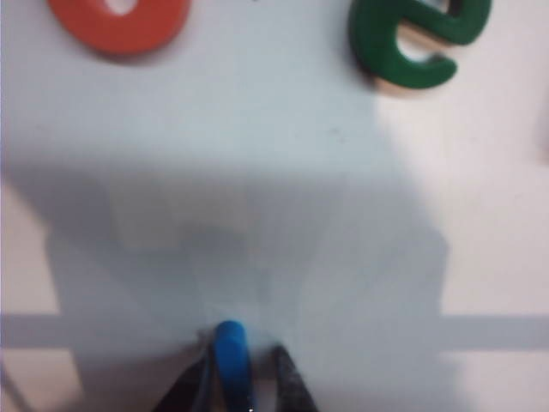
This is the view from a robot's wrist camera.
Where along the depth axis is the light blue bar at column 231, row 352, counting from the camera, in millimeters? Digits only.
81
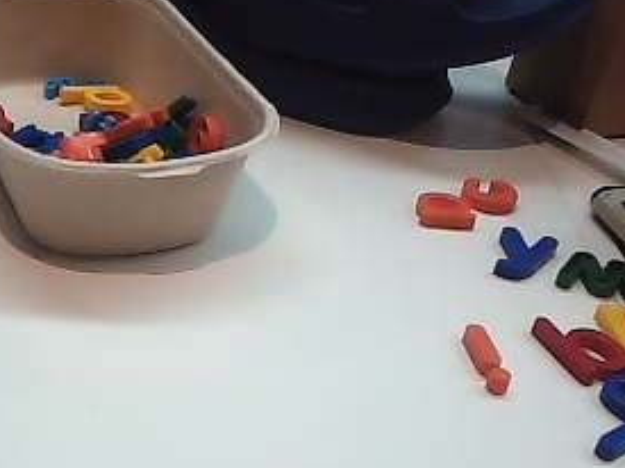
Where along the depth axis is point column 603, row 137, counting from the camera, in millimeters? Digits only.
553
